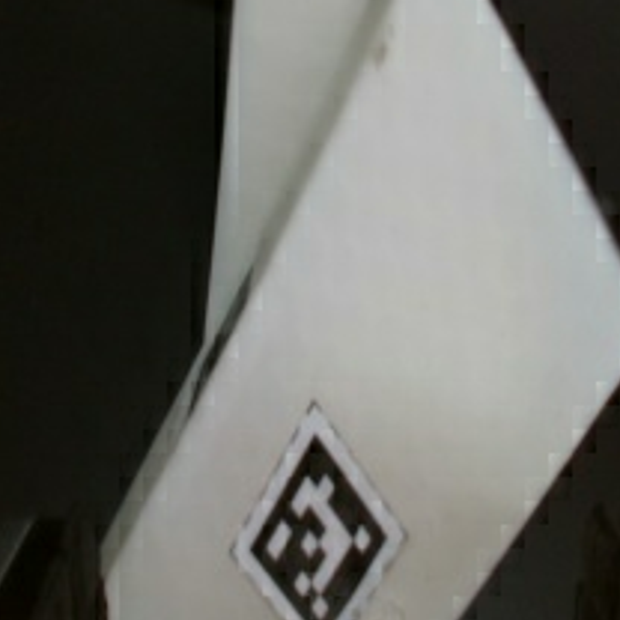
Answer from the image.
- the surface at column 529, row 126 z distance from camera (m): 0.078
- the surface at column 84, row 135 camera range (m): 0.230
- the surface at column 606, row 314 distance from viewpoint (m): 0.084
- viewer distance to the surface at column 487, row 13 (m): 0.075
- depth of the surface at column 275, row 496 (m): 0.091
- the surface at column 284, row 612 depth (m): 0.096
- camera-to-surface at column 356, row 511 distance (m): 0.092
